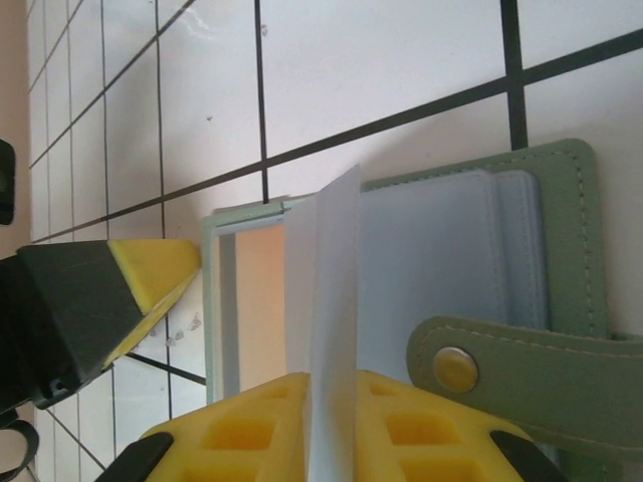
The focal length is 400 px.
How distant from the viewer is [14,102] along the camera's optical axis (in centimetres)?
54.9

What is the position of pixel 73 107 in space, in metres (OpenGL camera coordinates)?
(-0.235, 0.130, -0.373)

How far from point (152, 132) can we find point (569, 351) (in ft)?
0.809

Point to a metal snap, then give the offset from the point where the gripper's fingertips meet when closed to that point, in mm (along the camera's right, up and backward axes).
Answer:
[456,370], offset (26, 8, 10)

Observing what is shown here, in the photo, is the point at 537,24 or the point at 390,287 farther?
the point at 390,287

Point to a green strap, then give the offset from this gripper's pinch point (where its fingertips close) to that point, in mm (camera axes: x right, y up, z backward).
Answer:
[543,371], offset (40, 10, 18)

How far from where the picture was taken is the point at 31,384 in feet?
0.528

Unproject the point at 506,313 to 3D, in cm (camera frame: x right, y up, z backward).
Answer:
(4.2, -1.5, -8.9)

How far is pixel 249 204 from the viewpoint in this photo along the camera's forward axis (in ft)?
0.568

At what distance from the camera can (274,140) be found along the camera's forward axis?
160mm

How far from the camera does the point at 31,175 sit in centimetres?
52.3

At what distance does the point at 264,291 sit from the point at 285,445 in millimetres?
94

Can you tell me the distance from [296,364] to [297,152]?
0.256 ft

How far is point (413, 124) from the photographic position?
0.379ft

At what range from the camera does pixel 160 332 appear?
240mm

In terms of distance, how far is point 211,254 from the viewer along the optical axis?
180mm

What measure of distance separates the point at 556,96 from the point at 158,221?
21.5cm

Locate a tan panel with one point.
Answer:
(259, 300)

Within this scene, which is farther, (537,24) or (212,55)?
(212,55)

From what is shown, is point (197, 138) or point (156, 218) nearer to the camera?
point (197, 138)
